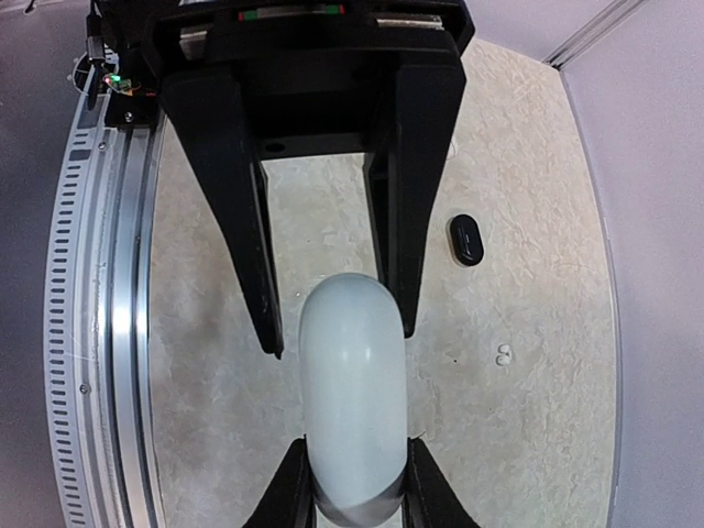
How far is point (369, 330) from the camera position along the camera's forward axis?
79mm

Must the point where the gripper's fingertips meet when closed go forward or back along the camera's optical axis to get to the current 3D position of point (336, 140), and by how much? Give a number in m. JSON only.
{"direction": "forward", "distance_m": 0.044}

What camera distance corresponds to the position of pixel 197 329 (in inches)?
14.26

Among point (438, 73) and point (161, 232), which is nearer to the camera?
point (438, 73)

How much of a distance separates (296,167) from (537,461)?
1.721 ft

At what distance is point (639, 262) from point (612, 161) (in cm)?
20.0

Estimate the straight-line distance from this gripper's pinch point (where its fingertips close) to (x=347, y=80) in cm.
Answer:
10.5

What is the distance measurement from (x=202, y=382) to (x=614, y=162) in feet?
2.483

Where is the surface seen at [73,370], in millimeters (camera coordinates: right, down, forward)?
(-297, 114, 309)

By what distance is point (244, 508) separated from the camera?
33.6 cm

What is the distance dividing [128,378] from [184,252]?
14.9 cm

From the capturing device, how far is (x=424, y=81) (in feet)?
0.290

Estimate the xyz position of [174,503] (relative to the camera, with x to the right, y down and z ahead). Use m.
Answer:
(-0.193, 0.259, 0.314)

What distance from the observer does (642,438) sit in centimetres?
48.2

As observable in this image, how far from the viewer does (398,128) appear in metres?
0.092

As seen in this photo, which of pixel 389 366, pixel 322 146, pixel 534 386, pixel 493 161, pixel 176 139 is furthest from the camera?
pixel 493 161

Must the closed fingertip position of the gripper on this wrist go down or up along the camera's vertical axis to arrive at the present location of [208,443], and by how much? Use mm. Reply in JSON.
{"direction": "down", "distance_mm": 137}

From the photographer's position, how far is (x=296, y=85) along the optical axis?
0.097 metres

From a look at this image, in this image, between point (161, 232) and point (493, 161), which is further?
point (493, 161)

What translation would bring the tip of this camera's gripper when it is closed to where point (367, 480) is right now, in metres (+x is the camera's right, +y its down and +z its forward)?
(0.002, -0.006, -0.022)

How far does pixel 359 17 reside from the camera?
0.089 metres

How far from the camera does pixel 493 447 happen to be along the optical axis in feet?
1.427

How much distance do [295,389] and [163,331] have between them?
15.2 centimetres

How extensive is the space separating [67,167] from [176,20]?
1.279 ft

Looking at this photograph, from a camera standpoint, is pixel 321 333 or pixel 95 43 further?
pixel 95 43

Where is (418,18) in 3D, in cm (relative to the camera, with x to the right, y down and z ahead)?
(1.9, -7.4, 9.6)

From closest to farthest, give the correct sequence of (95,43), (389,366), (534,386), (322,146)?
(389,366)
(322,146)
(95,43)
(534,386)
